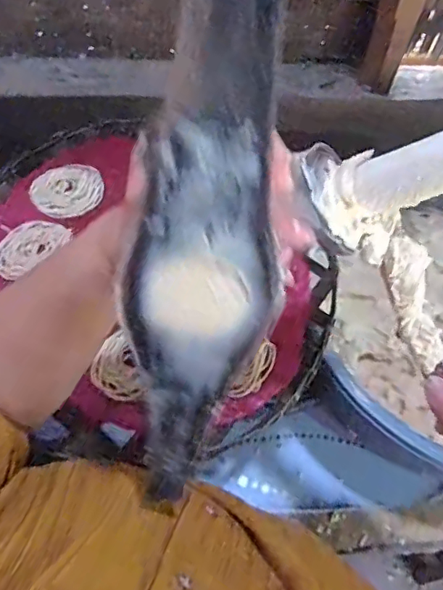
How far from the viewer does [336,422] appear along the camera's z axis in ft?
2.34

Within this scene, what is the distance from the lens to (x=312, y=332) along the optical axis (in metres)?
0.53

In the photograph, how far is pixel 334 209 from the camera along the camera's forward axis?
295mm

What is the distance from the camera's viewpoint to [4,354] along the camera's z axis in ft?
1.16

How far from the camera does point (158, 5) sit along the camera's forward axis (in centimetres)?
78.4

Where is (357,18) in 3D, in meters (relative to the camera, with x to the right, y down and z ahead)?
(0.236, -0.476, 0.818)

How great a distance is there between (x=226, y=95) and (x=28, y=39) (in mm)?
863

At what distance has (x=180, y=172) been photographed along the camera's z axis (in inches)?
6.84

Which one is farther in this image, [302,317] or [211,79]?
[302,317]

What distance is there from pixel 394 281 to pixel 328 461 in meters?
0.43

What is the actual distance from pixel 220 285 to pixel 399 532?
1.804 ft

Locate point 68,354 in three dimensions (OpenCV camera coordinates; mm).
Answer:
(-98, 33, 360)

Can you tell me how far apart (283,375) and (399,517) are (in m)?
0.27

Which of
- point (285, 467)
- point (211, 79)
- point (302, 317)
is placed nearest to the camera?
point (211, 79)

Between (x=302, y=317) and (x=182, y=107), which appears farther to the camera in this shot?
(x=302, y=317)

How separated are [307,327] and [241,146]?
384 mm

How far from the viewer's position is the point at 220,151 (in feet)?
0.55

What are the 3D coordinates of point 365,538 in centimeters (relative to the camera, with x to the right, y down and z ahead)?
(16.3, 25.8, 65.4)

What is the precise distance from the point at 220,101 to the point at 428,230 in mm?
684

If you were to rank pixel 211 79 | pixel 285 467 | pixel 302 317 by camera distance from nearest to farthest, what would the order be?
1. pixel 211 79
2. pixel 302 317
3. pixel 285 467

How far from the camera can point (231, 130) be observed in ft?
0.53

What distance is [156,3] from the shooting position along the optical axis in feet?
2.56
